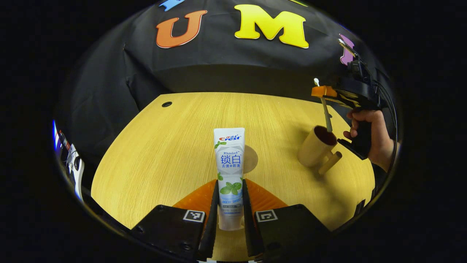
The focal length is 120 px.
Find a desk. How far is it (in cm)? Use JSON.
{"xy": [160, 157], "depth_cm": 26.4}
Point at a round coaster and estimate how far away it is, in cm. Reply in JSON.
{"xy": [251, 159], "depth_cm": 27.2}
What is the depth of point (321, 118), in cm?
43.0
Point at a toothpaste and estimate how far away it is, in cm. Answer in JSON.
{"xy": [229, 164], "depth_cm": 12.1}
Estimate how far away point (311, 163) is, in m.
0.237
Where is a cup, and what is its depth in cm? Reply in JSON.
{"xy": [315, 147], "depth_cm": 20.8}
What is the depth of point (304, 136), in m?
0.335
